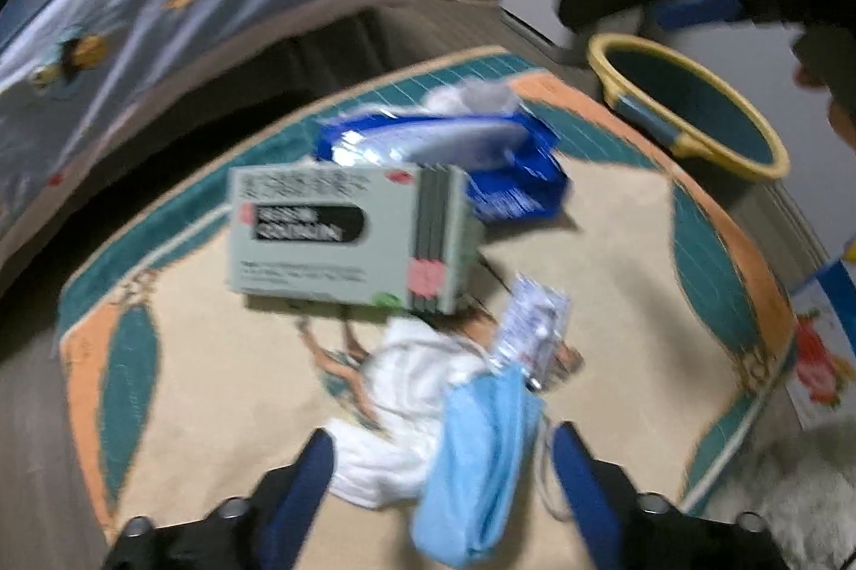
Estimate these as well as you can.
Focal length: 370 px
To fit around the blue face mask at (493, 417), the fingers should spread 0.032 metres.
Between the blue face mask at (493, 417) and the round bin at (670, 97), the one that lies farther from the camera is the round bin.
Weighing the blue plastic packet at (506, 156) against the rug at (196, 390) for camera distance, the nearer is the rug.
